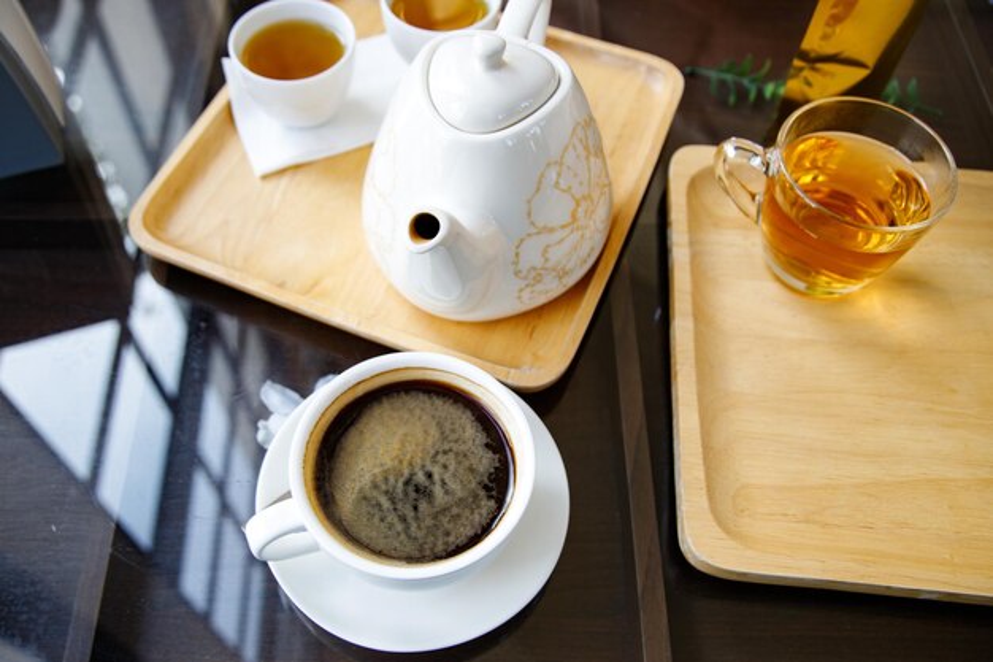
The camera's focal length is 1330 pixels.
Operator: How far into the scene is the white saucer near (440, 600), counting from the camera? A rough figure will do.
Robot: It's 64 centimetres away.
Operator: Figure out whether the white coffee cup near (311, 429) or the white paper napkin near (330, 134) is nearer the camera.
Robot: The nearer one is the white coffee cup.
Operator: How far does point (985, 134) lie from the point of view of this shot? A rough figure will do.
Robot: About 90 centimetres from the camera.
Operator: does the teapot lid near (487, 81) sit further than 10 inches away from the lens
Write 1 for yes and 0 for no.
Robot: 1
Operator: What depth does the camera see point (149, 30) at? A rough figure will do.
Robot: 95 centimetres, roughly.
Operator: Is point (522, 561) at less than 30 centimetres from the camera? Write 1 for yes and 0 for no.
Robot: 0
